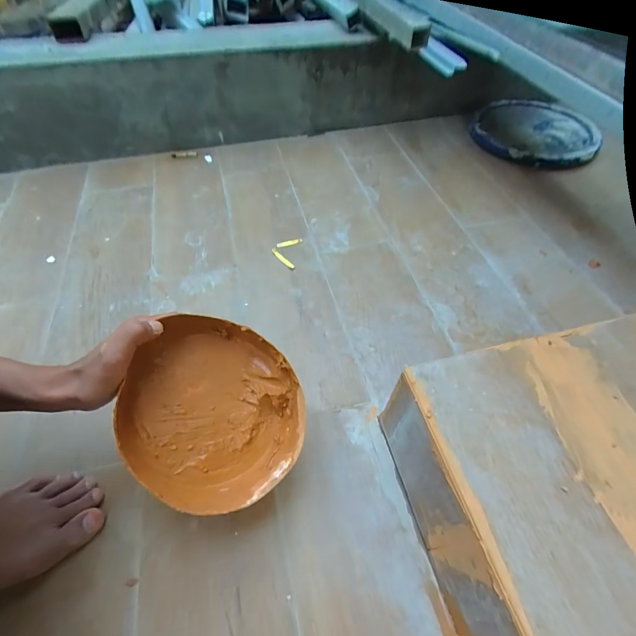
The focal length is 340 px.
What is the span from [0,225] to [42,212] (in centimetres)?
7.6

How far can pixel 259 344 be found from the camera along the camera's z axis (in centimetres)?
35.9

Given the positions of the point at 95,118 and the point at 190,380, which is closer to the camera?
the point at 190,380

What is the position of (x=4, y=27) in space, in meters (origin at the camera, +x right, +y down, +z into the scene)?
(-0.825, -0.766, 0.906)

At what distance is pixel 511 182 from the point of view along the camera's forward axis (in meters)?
0.793

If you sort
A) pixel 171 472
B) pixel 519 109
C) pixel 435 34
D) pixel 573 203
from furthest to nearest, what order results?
pixel 519 109 > pixel 573 203 > pixel 435 34 > pixel 171 472

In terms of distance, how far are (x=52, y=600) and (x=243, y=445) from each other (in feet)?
0.779

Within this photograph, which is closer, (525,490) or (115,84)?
(525,490)

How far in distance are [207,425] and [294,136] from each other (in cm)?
83.4

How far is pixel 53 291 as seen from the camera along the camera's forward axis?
0.583 metres

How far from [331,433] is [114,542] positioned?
0.265 m

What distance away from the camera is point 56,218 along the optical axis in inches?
27.59

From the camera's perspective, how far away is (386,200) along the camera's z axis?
0.747m

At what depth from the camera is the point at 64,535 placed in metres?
0.359

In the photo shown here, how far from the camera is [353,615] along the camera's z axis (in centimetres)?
33.8

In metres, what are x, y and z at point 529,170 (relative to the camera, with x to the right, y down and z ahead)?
(0.498, -0.347, 0.809)

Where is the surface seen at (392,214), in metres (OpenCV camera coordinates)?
(0.155, -0.215, 0.713)

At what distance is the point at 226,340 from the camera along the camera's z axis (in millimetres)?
384

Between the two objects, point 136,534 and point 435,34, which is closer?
point 136,534

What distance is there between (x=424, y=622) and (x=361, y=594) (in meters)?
0.063

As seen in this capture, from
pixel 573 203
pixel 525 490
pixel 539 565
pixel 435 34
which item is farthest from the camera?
pixel 573 203

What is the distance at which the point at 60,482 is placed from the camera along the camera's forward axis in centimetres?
39.3

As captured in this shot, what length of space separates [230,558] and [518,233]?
0.721 metres
